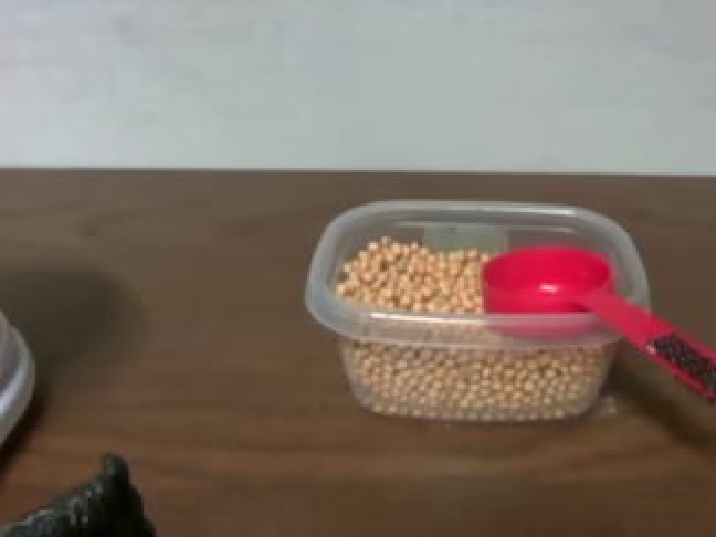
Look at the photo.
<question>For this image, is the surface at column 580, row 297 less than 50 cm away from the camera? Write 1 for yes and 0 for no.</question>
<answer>1</answer>
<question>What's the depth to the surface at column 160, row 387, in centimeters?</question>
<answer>Approximately 39.1 cm.</answer>
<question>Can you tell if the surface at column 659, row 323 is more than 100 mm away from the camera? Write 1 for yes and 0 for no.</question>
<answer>1</answer>
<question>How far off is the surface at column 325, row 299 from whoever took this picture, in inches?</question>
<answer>I'd estimate 12.6 in.</answer>
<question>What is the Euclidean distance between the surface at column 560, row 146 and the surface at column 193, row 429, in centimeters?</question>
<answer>About 38.6 cm apart.</answer>
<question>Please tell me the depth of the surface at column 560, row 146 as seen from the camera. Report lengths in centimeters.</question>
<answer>The camera is 59.4 cm from the surface at column 560, row 146.</answer>
